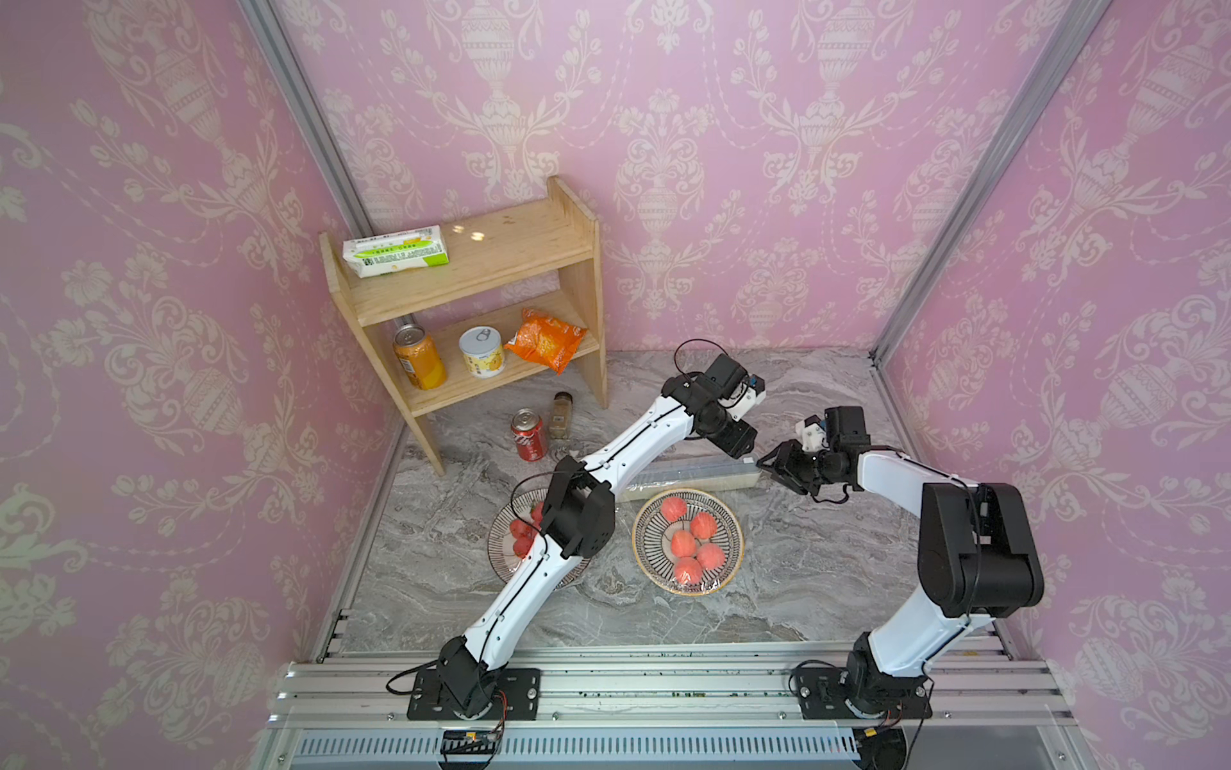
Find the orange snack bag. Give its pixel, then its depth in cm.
(540, 338), 89.0 cm
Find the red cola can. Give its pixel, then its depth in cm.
(528, 430), 95.2 cm
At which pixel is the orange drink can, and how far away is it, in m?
(416, 350), 0.797 m
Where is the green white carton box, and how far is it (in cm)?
(413, 248), 72.3 cm
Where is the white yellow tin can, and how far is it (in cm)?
(481, 346), 87.0 cm
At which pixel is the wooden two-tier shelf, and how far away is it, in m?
(517, 301), 1.128 m
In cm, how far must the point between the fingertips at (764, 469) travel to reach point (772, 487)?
5.4
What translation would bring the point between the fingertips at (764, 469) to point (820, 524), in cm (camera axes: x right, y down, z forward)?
10.3, 10.5, -2.6
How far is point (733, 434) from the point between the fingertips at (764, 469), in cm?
15.4
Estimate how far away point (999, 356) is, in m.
0.881
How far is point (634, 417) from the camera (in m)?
1.107
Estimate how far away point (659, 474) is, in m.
0.935
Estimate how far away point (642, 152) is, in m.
0.875
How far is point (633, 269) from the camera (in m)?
1.066
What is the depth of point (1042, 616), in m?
0.793
